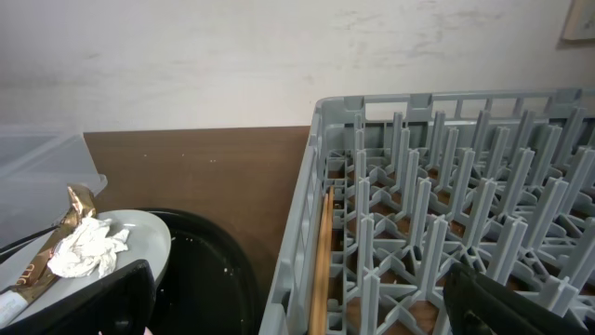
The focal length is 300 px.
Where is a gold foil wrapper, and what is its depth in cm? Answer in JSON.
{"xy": [38, 278], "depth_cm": 30.2}
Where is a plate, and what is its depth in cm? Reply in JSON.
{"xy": [150, 240], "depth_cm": 34.5}
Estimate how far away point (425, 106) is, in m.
0.452
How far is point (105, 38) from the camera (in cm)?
60.4
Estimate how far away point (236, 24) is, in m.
0.558
